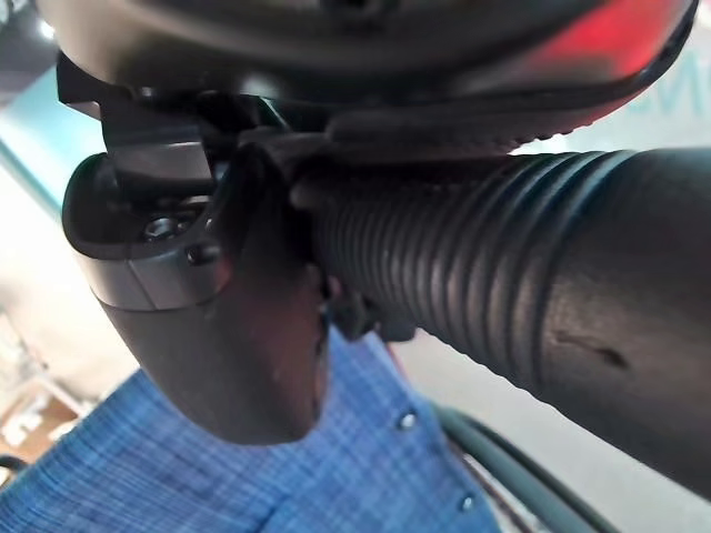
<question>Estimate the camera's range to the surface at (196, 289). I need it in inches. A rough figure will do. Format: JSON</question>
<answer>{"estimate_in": 2}</answer>
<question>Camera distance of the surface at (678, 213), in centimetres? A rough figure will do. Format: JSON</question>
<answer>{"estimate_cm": 3}</answer>
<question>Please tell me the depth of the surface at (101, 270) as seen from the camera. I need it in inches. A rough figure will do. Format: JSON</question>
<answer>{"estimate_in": 2}</answer>
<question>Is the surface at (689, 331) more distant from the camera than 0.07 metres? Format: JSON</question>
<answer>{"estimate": false}</answer>
